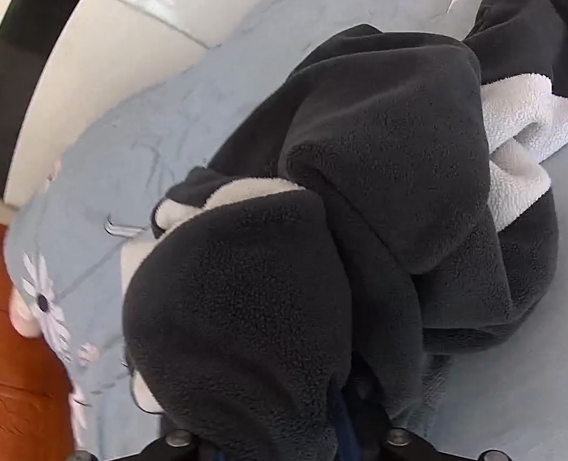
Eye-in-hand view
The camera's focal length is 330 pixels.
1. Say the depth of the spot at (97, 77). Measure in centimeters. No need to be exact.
About 105 cm.
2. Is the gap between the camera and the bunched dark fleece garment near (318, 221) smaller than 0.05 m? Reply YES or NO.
NO
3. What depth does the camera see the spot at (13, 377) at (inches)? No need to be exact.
About 28 in.
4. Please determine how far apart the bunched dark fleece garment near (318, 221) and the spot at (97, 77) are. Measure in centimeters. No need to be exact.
It's about 135 cm.
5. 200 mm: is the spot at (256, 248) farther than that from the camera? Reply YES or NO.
NO
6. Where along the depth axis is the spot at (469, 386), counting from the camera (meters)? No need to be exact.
It's roughly 0.14 m from the lens.
